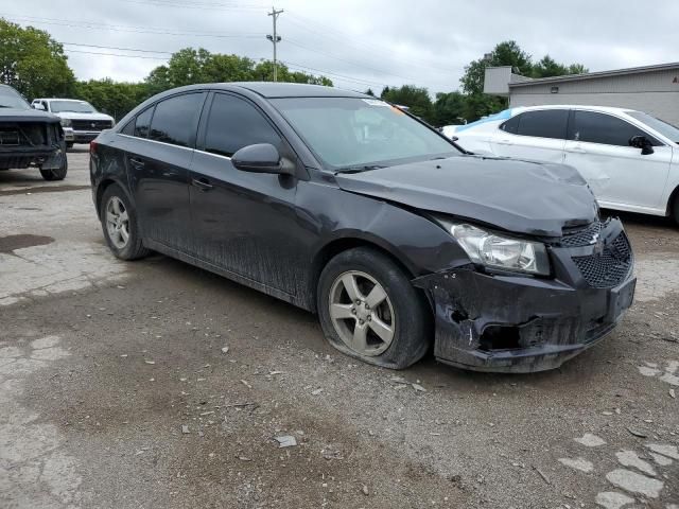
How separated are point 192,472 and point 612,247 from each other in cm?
257

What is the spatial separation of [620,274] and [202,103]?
10.6 feet

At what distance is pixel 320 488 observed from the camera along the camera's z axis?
96.4 inches

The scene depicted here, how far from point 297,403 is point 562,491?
1.34m

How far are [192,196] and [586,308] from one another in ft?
9.40

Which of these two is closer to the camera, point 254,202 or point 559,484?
point 559,484

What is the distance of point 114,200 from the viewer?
5527 millimetres

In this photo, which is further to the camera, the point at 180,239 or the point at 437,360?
the point at 180,239

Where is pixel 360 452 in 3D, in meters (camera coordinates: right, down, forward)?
(0.09, 0.90, 2.69)

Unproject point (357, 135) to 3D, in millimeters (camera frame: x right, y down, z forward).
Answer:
(123, -840, 4156)

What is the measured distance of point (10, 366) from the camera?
3516 millimetres

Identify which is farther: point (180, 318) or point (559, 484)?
point (180, 318)

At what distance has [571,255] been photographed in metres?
3.04

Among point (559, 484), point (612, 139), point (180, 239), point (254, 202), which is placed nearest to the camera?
point (559, 484)

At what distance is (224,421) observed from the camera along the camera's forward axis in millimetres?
2934

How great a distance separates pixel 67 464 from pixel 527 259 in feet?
7.74

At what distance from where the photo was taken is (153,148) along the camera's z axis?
16.2 feet

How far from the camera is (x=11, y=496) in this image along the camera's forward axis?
2381 mm

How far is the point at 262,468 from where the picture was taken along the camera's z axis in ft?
8.44

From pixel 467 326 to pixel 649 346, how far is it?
1.57 meters

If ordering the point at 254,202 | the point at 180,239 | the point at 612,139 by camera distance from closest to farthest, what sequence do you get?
the point at 254,202 < the point at 180,239 < the point at 612,139

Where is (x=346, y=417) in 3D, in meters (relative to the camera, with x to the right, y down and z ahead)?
(0.03, 0.82, 2.98)

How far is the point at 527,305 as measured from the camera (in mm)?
2936
